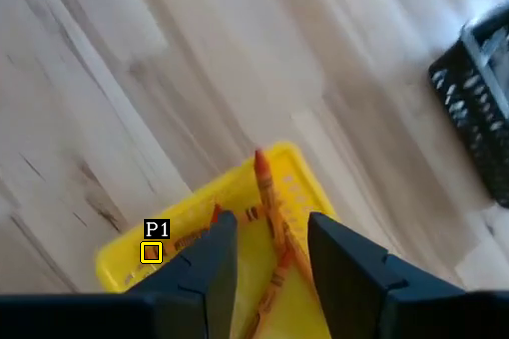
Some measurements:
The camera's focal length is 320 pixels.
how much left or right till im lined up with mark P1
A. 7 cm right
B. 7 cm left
B. 7 cm left
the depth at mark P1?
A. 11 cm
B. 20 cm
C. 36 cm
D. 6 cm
B. 20 cm
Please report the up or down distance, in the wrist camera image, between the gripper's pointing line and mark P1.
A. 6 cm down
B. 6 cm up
A. 6 cm down
